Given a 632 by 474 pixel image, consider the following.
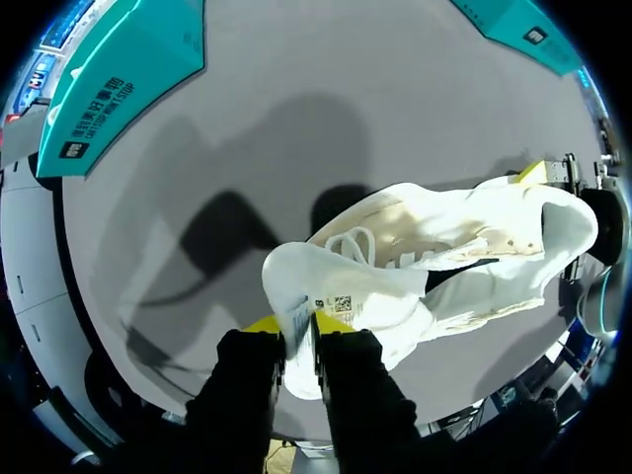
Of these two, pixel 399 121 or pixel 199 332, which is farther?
pixel 199 332

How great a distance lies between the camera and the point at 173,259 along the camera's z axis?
0.21 metres

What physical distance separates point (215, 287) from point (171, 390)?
0.34 meters

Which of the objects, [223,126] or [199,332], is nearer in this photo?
[223,126]

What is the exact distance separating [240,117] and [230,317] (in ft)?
0.71

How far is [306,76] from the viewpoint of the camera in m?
0.16

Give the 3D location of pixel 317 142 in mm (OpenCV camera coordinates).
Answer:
(8, -83, 174)

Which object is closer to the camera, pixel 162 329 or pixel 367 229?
pixel 367 229

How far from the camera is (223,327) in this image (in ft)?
0.72

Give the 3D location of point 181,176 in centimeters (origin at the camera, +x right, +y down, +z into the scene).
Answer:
(-14.4, -6.8, 19.7)

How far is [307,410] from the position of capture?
228mm

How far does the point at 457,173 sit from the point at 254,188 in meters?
0.20

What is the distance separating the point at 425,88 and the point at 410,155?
3.27 inches

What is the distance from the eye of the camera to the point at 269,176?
0.18 meters

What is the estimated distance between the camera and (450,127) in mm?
151

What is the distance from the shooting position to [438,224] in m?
0.16

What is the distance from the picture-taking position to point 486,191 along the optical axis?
14.7cm

